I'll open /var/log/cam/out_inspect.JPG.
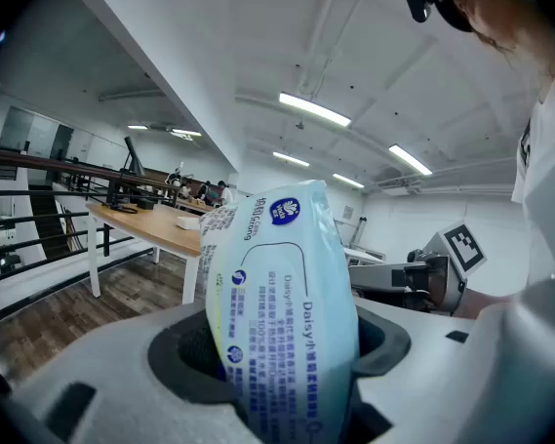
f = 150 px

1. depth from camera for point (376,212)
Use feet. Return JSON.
{"answer_ft": 18}
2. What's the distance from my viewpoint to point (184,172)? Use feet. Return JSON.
{"answer_ft": 18}
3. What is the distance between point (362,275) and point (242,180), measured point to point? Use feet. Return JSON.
{"answer_ft": 20}
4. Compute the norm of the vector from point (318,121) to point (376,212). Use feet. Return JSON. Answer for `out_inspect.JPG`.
{"answer_ft": 14}
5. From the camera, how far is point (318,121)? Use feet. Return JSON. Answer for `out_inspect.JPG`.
{"answer_ft": 10}
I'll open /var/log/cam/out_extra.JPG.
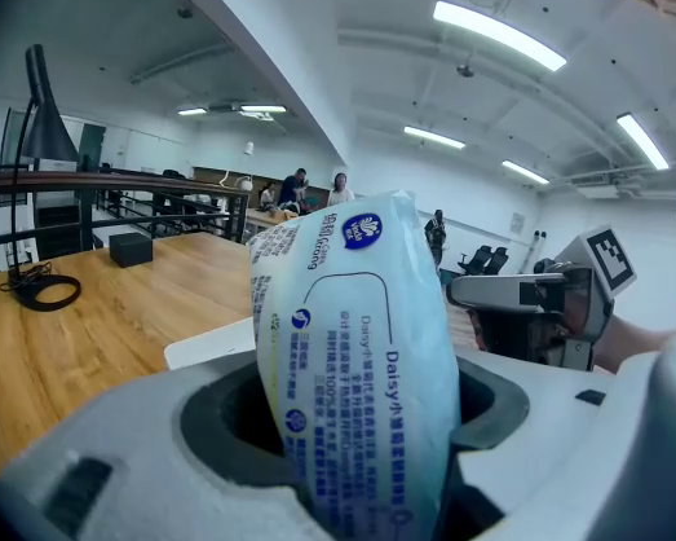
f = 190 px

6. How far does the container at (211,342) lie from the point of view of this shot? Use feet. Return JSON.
{"answer_ft": 1}
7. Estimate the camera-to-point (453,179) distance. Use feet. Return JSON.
{"answer_ft": 14}
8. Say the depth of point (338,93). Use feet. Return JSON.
{"answer_ft": 8}
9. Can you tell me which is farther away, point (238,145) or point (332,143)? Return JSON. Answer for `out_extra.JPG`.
{"answer": "point (238,145)"}
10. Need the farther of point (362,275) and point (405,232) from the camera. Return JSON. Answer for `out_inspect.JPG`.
{"answer": "point (405,232)"}
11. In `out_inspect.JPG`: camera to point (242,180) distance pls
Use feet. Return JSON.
{"answer_ft": 19}
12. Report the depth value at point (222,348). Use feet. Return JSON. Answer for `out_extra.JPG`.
{"answer_ft": 1}
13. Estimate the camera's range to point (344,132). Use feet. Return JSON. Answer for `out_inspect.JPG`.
{"answer_ft": 10}
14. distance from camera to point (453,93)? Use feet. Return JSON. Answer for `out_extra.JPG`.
{"answer_ft": 7}
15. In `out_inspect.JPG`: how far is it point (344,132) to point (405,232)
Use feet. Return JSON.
{"answer_ft": 11}
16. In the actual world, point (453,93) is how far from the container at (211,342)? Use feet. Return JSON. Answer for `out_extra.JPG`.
{"answer_ft": 14}
